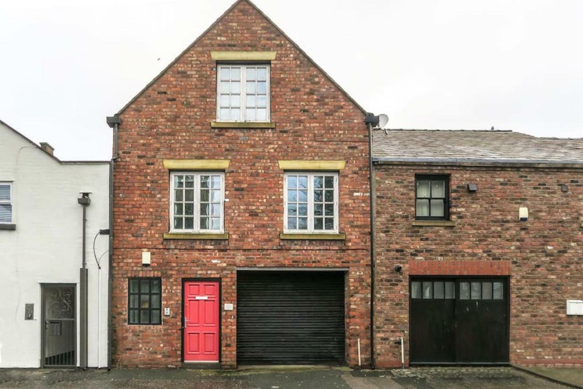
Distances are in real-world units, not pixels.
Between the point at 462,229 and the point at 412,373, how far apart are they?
12.4 ft

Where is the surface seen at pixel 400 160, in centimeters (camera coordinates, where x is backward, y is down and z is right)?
(-1052, -87, 276)

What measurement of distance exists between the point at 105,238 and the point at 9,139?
3539 mm

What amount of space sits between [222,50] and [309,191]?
168 inches

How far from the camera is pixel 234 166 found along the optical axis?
10508 mm

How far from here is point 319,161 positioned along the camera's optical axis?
10555mm

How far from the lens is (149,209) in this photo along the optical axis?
10438 millimetres

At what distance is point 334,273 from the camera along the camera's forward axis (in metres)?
10.8

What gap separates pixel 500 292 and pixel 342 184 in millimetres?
4943

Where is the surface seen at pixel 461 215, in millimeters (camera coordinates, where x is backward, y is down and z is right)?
(-10617, 543, 4359)

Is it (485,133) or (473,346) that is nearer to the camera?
(473,346)

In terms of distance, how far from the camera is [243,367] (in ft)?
34.2

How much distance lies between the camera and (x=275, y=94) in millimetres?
10680

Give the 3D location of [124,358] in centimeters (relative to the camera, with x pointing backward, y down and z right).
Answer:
(-1021, 404, -411)

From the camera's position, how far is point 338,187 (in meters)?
10.6

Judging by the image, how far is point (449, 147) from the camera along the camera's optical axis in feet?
38.6

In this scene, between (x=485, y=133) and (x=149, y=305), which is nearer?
(x=149, y=305)

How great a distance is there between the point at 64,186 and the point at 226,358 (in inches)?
233

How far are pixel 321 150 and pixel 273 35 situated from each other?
10.7 ft

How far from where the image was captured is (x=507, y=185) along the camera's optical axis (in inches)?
420
